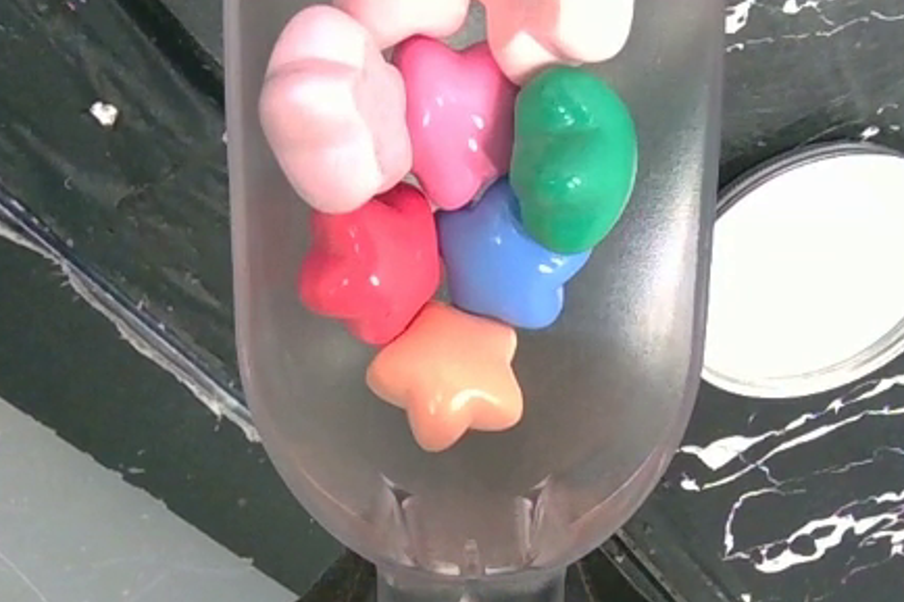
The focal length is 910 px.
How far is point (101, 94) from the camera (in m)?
0.217
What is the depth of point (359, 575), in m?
0.117
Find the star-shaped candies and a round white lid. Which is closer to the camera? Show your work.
Star-shaped candies: at (457, 190), depth ≈ 10.5 cm
Round white lid: at (827, 269), depth ≈ 26.4 cm
Comparison: 10.5 < 26.4
Answer: star-shaped candies
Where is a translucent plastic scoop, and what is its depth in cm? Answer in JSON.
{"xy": [467, 463], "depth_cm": 11.2}
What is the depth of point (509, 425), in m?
0.110
